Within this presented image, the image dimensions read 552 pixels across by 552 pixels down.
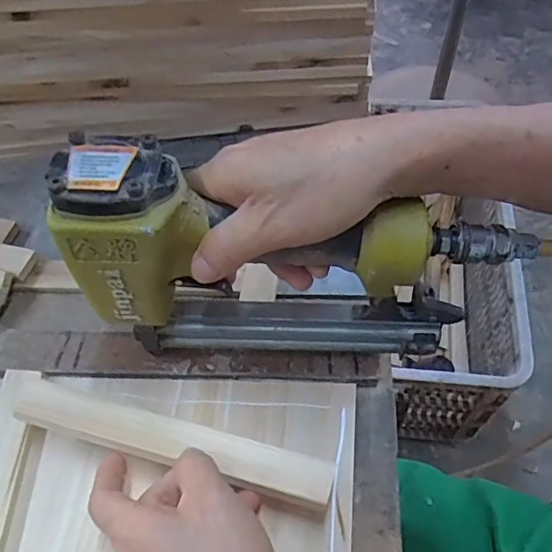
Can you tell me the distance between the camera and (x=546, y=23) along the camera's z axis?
66.05 inches

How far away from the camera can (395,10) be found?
1.77m

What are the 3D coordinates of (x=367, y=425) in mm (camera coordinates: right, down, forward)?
(63, 104, 374)

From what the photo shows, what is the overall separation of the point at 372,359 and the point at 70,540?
0.23 metres

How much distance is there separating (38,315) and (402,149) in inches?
12.49

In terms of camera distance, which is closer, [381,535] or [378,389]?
[381,535]

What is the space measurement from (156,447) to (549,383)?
95.9 cm

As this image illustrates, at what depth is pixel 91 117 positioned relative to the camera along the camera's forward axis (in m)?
0.51

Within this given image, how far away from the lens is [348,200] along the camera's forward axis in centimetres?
25.2

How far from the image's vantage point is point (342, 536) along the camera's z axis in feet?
1.07

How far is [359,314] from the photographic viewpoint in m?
0.36

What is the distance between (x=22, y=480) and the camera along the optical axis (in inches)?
13.98

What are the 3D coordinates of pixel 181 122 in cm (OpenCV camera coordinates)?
(-9.0, -14.7, 51.7)

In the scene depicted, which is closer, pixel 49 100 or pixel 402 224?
pixel 402 224

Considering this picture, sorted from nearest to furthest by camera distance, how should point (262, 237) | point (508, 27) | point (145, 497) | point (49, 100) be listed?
point (262, 237), point (145, 497), point (49, 100), point (508, 27)

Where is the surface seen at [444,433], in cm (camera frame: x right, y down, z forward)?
(31.5, 29.4, 100.8)

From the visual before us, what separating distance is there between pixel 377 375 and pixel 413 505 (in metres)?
0.14

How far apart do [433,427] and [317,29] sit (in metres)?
0.81

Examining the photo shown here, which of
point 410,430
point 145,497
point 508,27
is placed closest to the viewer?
point 145,497

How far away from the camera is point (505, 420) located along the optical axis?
3.404 feet

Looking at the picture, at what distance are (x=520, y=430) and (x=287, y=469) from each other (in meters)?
0.86

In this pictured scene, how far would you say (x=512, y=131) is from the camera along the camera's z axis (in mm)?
261

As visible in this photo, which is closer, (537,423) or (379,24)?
(537,423)
